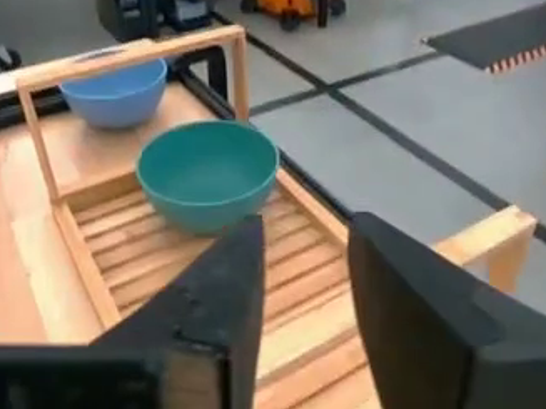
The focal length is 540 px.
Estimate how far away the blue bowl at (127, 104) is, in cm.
72.8
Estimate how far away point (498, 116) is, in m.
2.309
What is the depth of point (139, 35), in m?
3.126
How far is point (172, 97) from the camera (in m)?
0.824
